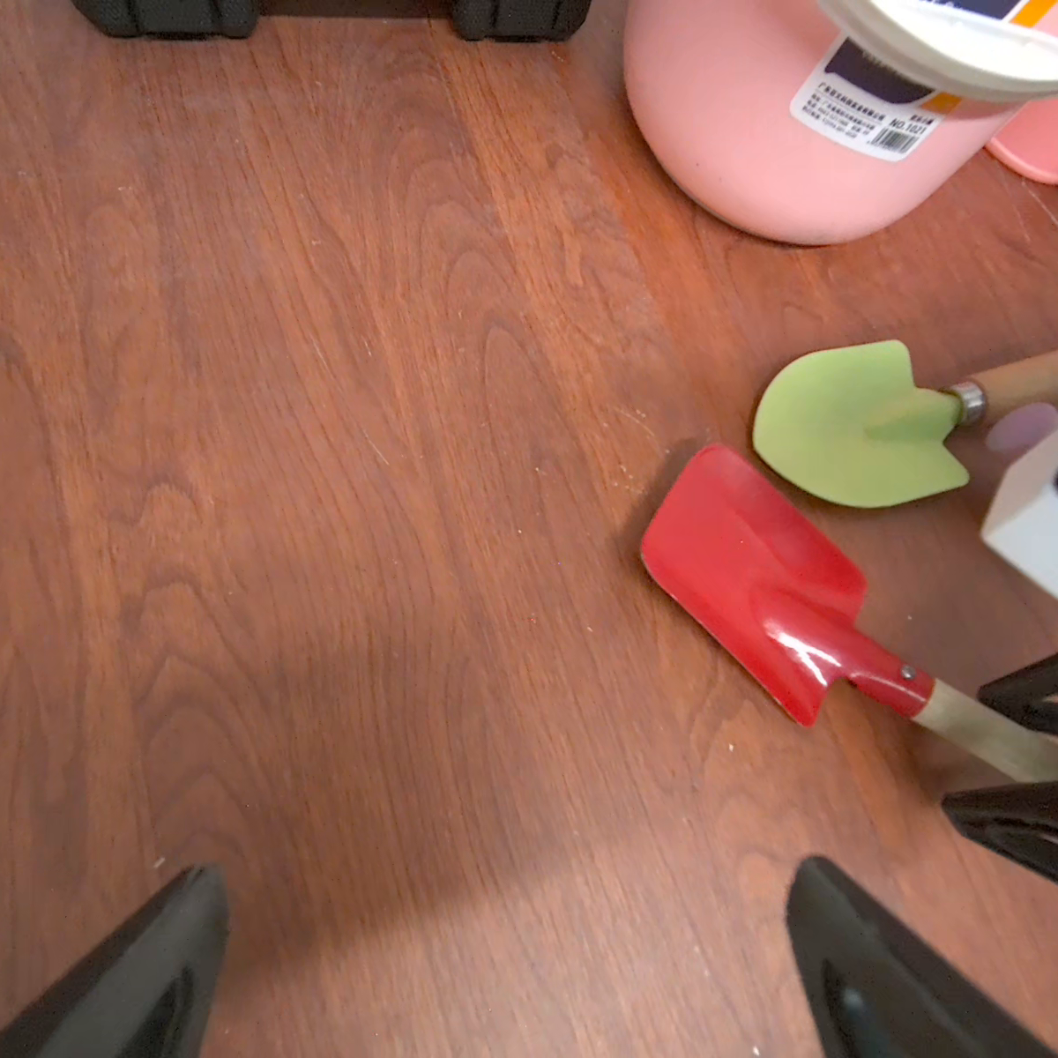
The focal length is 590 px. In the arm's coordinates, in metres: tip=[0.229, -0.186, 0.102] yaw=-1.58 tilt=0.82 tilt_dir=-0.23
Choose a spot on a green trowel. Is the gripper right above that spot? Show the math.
Green trowel: at (860, 429)
Going straight down, the gripper lands at: (442, 818)
Error right in the picture ≈ 0.182 m
Error up in the picture ≈ 0.146 m
Picture right, in the arm's axes = (cos(yaw), sin(yaw)) = (cos(-1.58), sin(-1.58)) = (-0.009, -1.000)
Picture up, in the arm's axes = (-sin(yaw), cos(yaw)) = (1.000, -0.009)
Move = error right × picture right + error up × picture up = 0.182 × (-0.009, -1.000) + 0.146 × (1.000, -0.009) = (0.144, -0.183) m
Goal = tip + move = (0.229, -0.186) + (0.144, -0.183) = (0.373, -0.369) m
Distance to move = √(0.144² + (-0.183)²) = 0.233 m
Lined up (within 0.02 m)? 0.233 ≥ 0.02, so no
